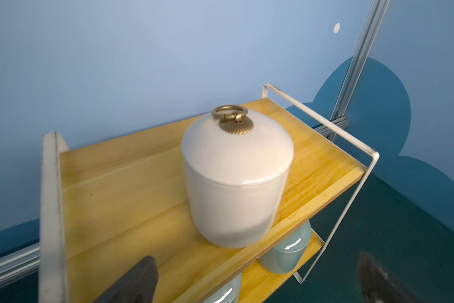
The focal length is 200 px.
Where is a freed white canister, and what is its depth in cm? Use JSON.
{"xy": [237, 145], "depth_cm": 12.2}
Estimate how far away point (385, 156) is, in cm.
74.6
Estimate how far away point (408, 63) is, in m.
0.62
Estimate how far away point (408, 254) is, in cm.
52.0
